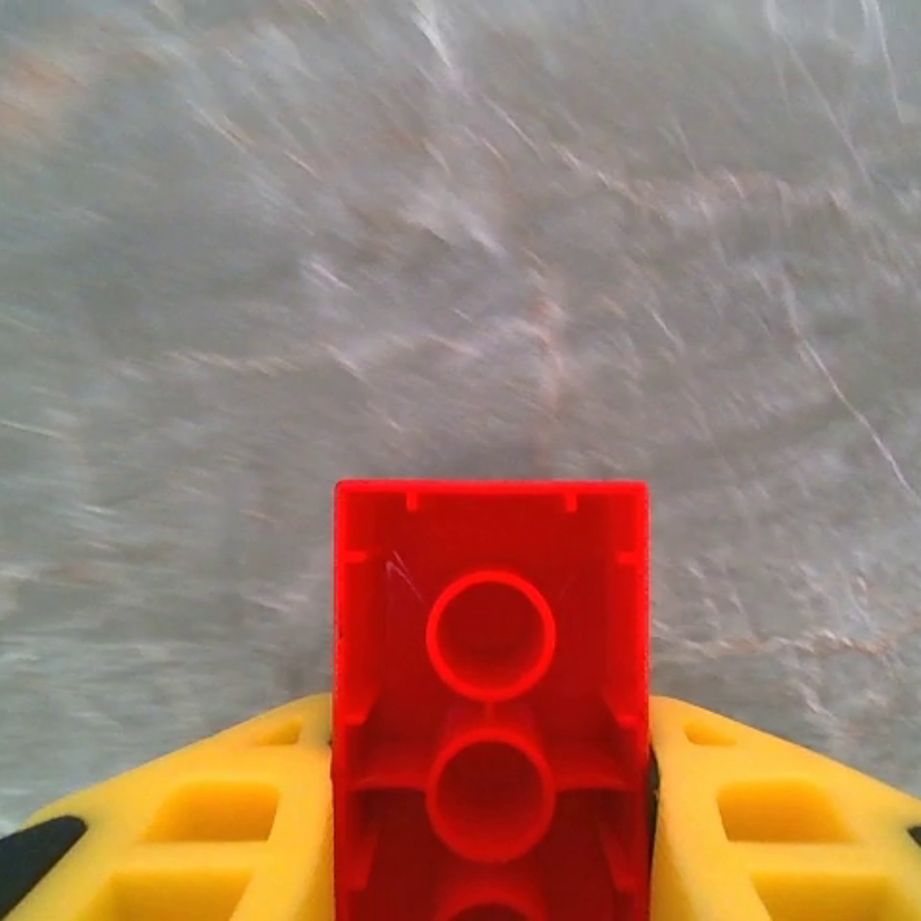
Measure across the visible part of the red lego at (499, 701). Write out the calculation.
Physical size: about 2.9 cm
Endpoints: (334, 701), (647, 701)
Size in the image = 647 - 334 = 313 px
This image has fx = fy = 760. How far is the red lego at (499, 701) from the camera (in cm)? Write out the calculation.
Depth = focal length * physical size / size in the image = 760 * 2.9 / 313 = 7.0 cm
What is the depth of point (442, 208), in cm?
11.4
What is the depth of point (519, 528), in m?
0.070
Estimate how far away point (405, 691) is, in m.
0.073
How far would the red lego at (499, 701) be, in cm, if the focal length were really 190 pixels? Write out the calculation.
Depth = focal length * physical size / size in the image = 190 * 2.9 / 313 = 1.8 cm
